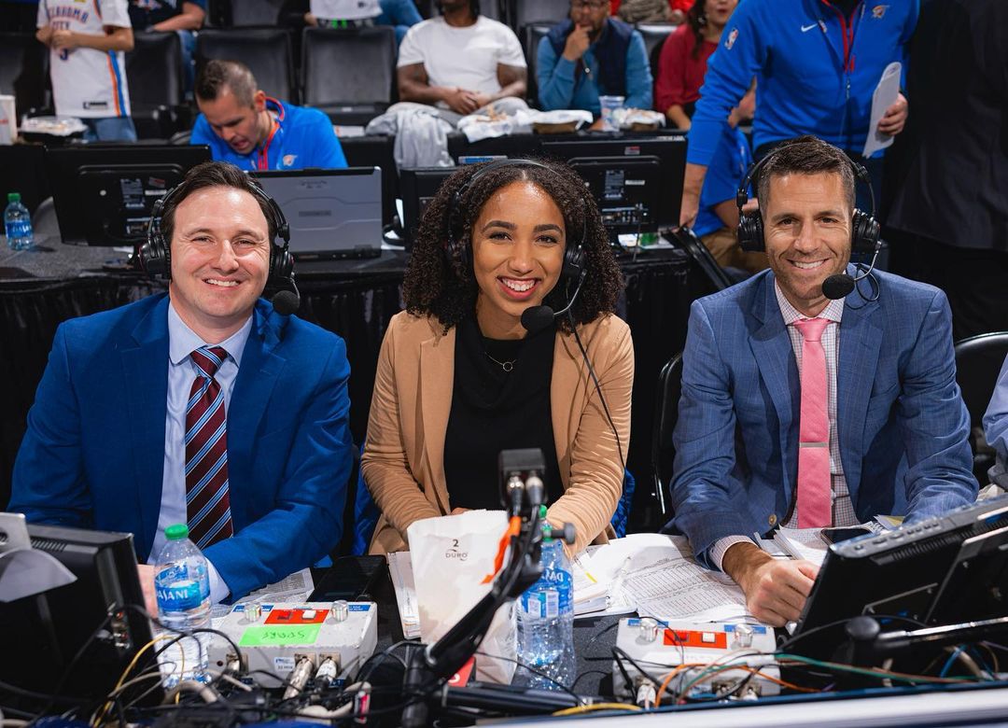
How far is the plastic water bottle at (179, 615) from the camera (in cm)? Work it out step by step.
Edge pixels: (182, 523), (184, 681)
Real size ≈ 25.2 cm
Size in pixels = √((184 - 182)² + (681 - 523)²) = 158 px
Focal length ≈ 940 px
Depth = focal length × real size / size in pixels = 940 × 25.2 / 158 = 149.9 cm
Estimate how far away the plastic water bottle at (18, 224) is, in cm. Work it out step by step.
Edge pixels: (13, 192), (21, 250)
Real size ≈ 23.3 cm
Size in pixels = √((21 - 13)² + (250 - 192)²) = 59 px
Depth = focal length × real size / size in pixels = 940 × 23.3 / 59 = 371.2 cm
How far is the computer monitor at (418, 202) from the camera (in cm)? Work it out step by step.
Edge pixels: (456, 167), (407, 250)
Real size ≈ 33.1 cm
Size in pixels = √((456 - 407)² + (250 - 167)²) = 96 px
Depth = focal length × real size / size in pixels = 940 × 33.1 / 96 = 324.1 cm
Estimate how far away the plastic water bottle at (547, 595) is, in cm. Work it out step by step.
Edge pixels: (547, 522), (545, 689)
Real size ≈ 26.0 cm
Size in pixels = √((547 - 545)² + (689 - 522)²) = 167 px
Depth = focal length × real size / size in pixels = 940 × 26.0 / 167 = 146.3 cm
